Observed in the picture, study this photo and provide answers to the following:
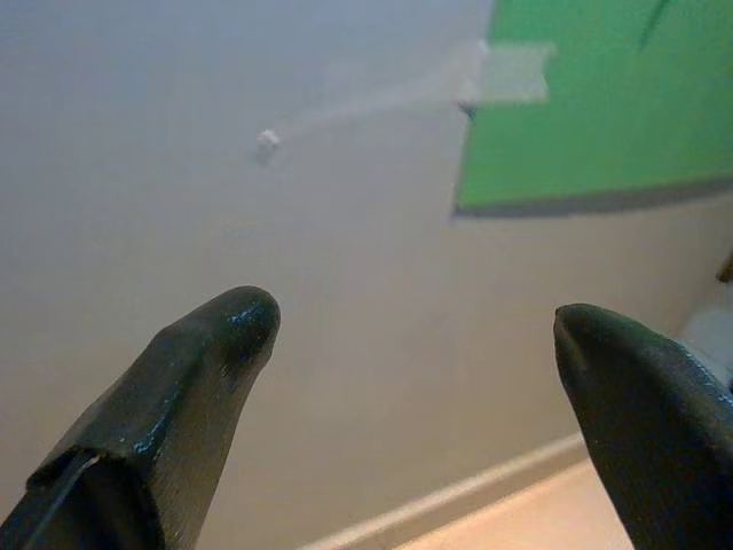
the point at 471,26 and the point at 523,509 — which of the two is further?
the point at 523,509

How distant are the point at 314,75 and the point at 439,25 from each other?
0.113m

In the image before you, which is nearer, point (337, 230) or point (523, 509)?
point (337, 230)

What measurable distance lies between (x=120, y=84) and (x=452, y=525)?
0.845 metres

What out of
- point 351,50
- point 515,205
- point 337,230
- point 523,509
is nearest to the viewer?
point 351,50

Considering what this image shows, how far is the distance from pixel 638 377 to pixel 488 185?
1.419 feet

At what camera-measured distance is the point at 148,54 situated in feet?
0.989

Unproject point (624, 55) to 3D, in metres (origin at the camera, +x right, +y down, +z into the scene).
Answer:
(0.258, -0.222, 0.474)

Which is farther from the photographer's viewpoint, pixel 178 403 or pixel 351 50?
pixel 351 50

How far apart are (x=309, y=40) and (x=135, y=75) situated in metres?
0.123

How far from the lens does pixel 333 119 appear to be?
1.245 ft

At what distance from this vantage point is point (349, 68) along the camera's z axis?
36.5 cm

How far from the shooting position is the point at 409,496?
0.767 meters

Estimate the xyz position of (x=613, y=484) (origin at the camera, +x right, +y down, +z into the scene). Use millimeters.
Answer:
(41, 36, 79)

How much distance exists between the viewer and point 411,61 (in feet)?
1.259

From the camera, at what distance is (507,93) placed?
1.433ft

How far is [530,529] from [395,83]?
2.708ft

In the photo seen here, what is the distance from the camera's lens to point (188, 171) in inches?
13.78

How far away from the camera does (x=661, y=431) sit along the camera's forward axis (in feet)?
0.218

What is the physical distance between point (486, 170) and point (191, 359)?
0.443 m

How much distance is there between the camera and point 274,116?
1.173ft

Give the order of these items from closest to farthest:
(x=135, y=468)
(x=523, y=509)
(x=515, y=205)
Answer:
(x=135, y=468), (x=515, y=205), (x=523, y=509)

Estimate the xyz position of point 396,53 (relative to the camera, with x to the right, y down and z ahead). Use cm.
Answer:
(2.0, -17.7, 37.4)
